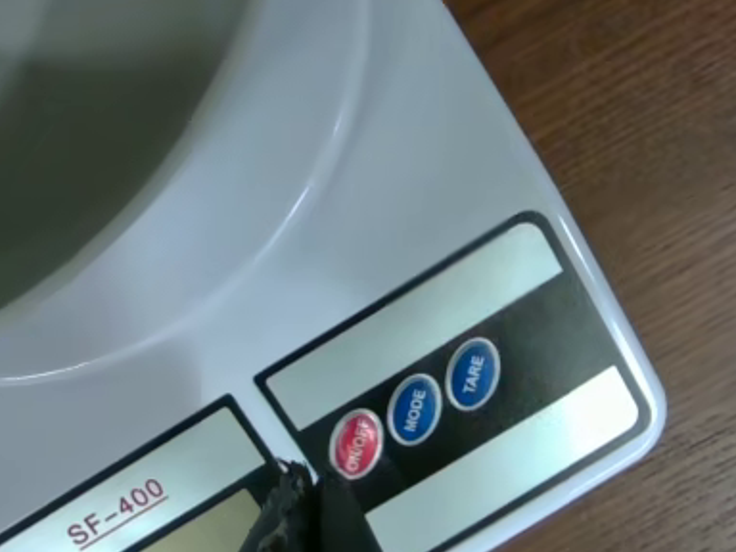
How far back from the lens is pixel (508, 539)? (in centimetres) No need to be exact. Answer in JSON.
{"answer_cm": 15}
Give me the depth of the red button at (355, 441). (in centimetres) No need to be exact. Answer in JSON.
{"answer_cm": 13}
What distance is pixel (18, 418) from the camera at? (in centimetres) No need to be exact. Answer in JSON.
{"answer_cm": 12}
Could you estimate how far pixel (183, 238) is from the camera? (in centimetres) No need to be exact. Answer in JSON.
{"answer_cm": 11}
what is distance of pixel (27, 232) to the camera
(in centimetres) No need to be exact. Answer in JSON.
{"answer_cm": 10}
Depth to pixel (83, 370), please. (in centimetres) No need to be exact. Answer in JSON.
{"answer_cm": 11}
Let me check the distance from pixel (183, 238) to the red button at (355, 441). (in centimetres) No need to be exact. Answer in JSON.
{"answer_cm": 6}
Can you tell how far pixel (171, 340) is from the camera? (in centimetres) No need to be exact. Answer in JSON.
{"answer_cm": 12}
